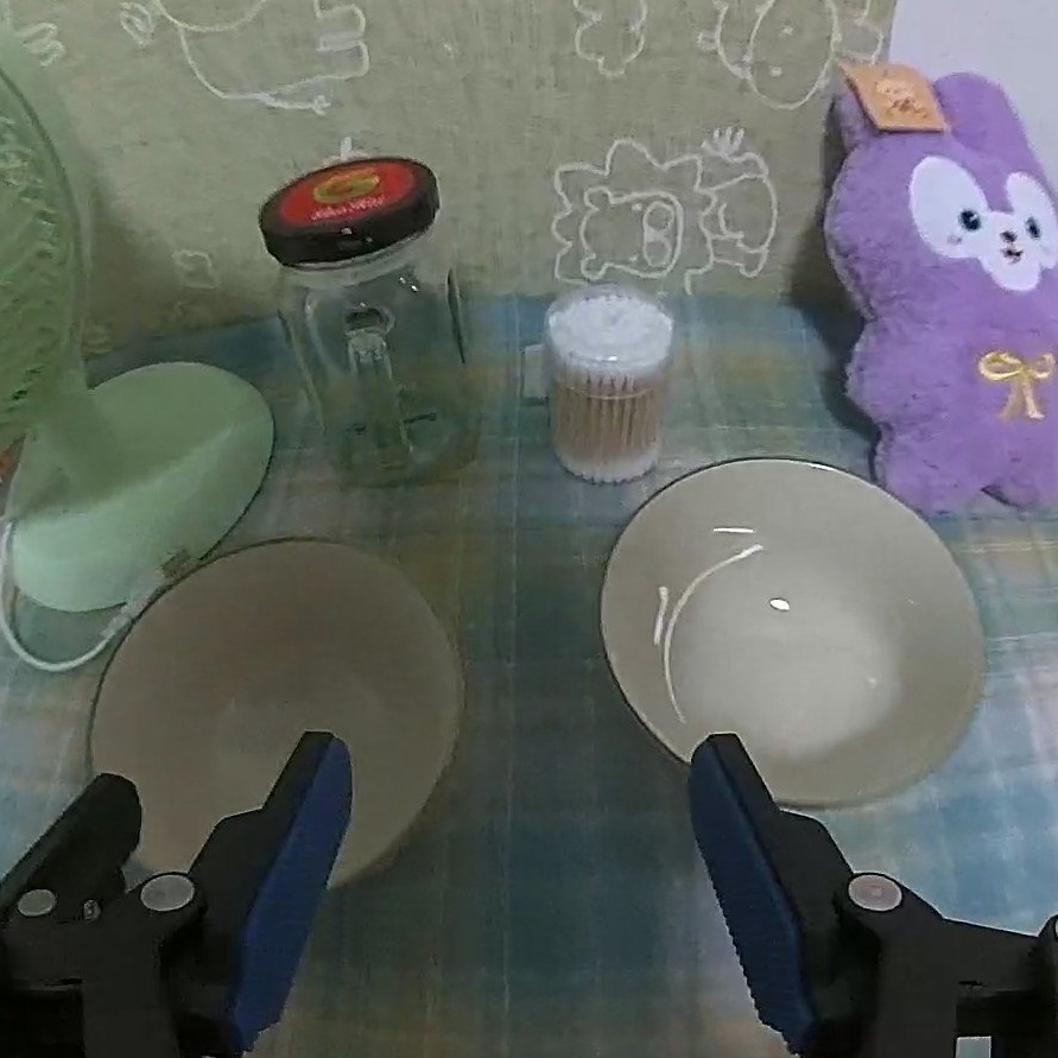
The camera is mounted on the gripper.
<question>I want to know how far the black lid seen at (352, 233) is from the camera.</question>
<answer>239 millimeters</answer>
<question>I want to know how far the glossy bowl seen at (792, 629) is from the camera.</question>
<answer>255 millimeters</answer>
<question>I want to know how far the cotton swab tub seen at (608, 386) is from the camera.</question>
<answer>292 millimeters</answer>
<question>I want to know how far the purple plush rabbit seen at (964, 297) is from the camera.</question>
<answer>261 millimeters</answer>
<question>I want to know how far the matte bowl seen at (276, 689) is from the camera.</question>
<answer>251 millimeters</answer>
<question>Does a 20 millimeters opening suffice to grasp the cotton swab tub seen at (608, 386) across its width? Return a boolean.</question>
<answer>false</answer>
